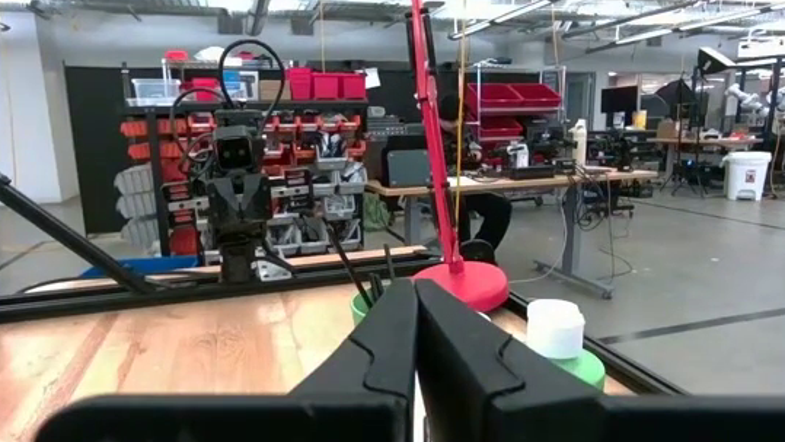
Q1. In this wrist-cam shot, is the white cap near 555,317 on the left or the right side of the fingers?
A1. Right

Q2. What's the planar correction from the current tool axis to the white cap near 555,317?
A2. Right: 3.3 in / down: 2.9 in

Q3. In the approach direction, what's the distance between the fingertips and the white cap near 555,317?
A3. 4.1 in

